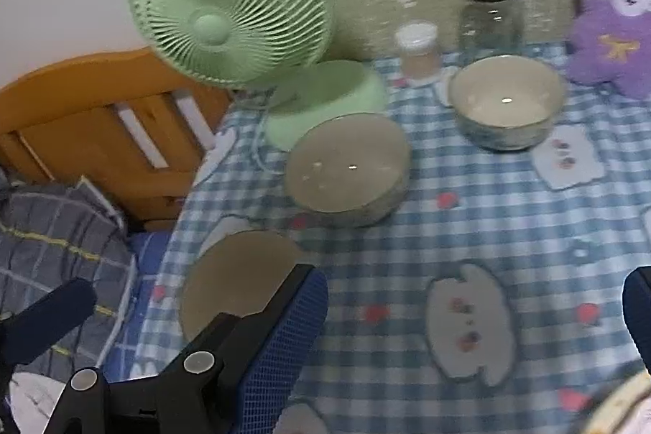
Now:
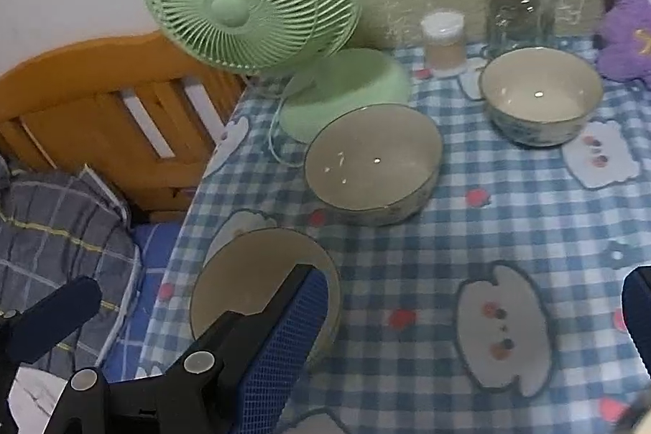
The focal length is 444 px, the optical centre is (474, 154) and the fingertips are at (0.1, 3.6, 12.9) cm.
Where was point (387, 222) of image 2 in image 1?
[362, 224]
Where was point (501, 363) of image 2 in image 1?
[467, 355]
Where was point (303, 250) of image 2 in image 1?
[287, 251]
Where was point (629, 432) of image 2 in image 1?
[586, 420]
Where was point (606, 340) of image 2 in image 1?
[569, 334]
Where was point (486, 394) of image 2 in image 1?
[453, 384]
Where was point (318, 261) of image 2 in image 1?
[312, 262]
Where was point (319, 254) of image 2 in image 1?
[300, 255]
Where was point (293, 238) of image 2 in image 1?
[277, 240]
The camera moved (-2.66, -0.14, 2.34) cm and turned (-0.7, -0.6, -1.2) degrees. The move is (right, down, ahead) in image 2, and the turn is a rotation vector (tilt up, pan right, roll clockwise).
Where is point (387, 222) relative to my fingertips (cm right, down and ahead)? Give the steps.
In image 1: (362, 224)
Lens distortion: too large to triangulate
Estimated depth ≈ 38.0 cm
Right of the camera ≈ -7.6 cm
Down from the camera ≈ 5.9 cm
Offset = (right, down, depth) - fingertips = (-7.6, 5.9, 38.0) - (0.1, 3.6, 12.9) = (-7.7, 2.3, 25.1) cm
Between the fingers? no
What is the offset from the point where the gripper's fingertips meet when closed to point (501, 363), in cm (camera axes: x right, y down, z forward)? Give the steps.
In image 1: (467, 355)
Lens distortion: too large to triangulate
Estimated depth ≈ 31.6 cm
Right of the camera ≈ 2.1 cm
Down from the camera ≈ 16.2 cm
Offset = (right, down, depth) - fingertips = (2.1, 16.2, 31.6) - (0.1, 3.6, 12.9) = (2.0, 12.6, 18.7) cm
Between the fingers? no
